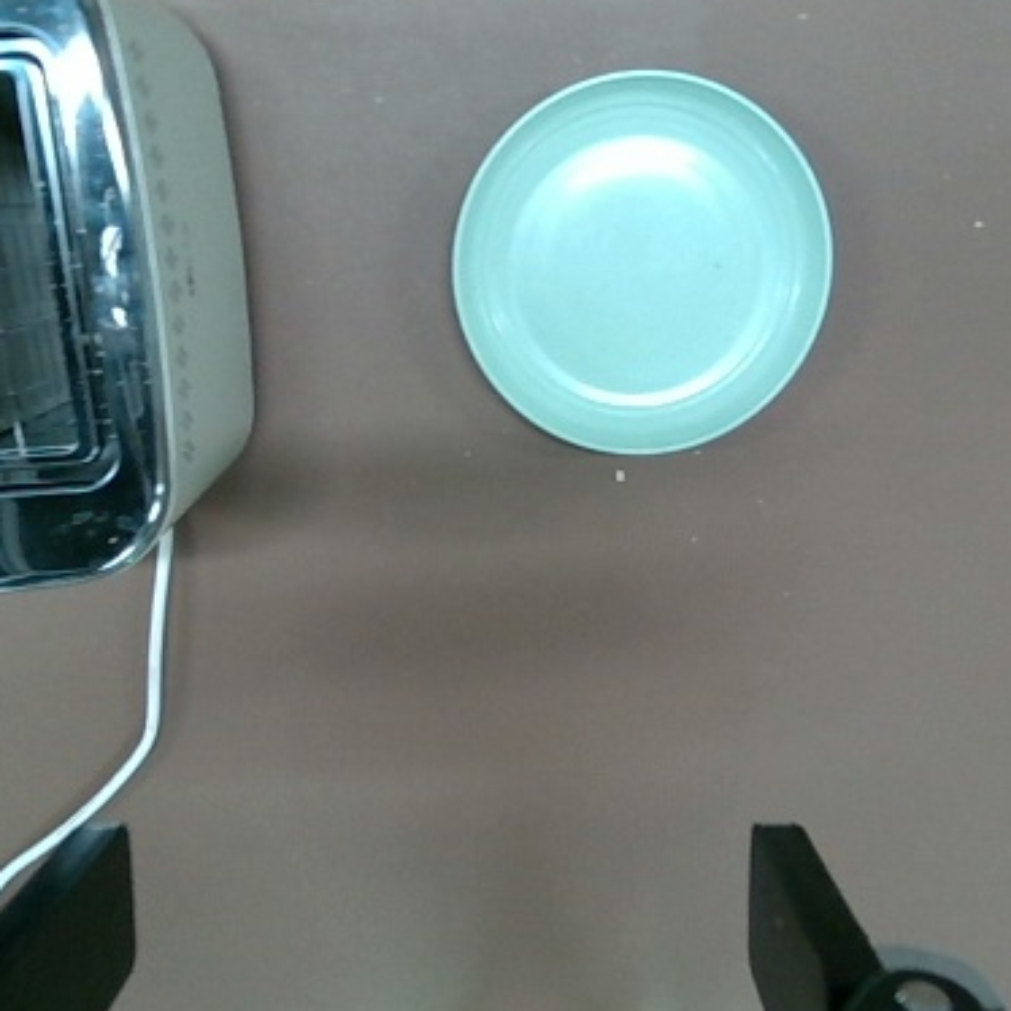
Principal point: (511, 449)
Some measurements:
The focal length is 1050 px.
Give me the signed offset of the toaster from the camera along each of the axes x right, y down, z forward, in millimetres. (-166, -122, 369)
